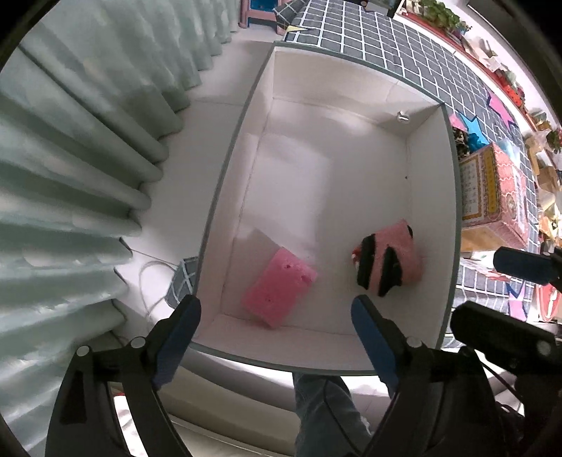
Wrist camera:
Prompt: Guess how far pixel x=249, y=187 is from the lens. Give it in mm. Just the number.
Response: 232

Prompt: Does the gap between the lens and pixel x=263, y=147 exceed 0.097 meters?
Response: yes

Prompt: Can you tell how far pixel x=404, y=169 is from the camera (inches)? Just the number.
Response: 9.9

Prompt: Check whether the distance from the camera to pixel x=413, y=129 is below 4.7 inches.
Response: no

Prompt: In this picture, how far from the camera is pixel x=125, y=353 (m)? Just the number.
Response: 0.053

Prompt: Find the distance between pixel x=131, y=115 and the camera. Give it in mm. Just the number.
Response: 538

